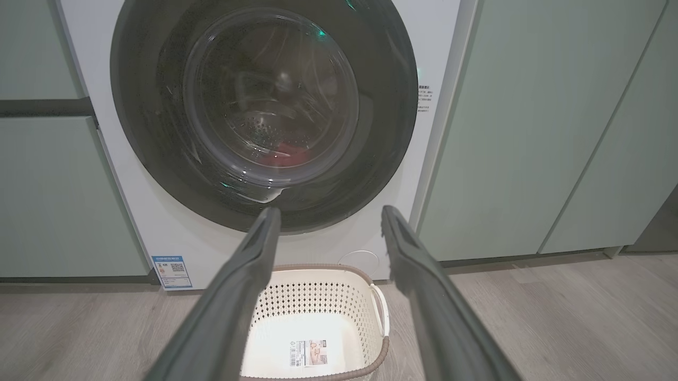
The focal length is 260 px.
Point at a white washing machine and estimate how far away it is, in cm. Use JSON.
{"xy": [257, 94], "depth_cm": 46.7}
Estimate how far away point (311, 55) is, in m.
0.431
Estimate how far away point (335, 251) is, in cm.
63.9
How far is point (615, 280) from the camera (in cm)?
79.0
